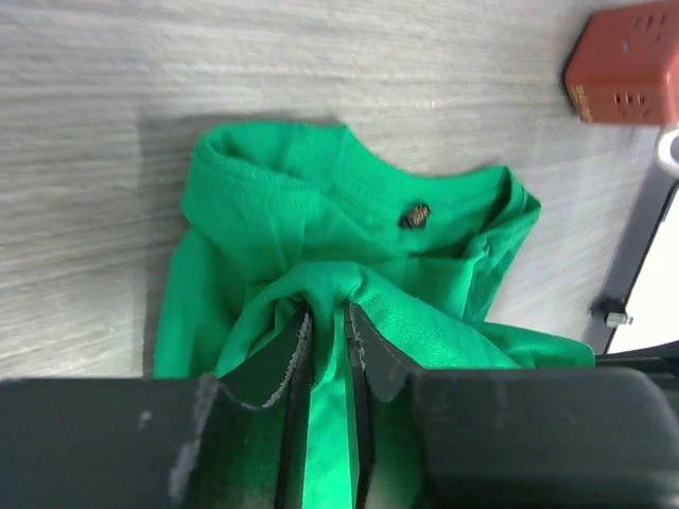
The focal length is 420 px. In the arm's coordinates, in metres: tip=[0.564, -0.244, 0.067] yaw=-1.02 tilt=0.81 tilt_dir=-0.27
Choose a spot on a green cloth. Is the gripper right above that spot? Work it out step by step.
Green cloth: pixel (293, 209)
Spot straight below the gripper: (331, 307)
Error right in the picture ≈ 0.001 m
Error up in the picture ≈ 0.031 m
Picture right, in the arm's axes = (cos(yaw), sin(yaw)) = (cos(-1.02), sin(-1.02)) = (0.523, -0.852)
Picture up, in the arm's axes = (-sin(yaw), cos(yaw)) = (0.852, 0.523)
Move = error right * picture right + error up * picture up = 0.001 * (0.523, -0.852) + 0.031 * (0.852, 0.523) = (0.027, 0.015) m
Target = tip + move = (0.564, -0.244) + (0.027, 0.015) = (0.591, -0.229) m
Distance to move = sqrt(0.027^2 + 0.015^2) = 0.031 m
Lined up (within 0.02 m)? 0.031 >= 0.02, so no
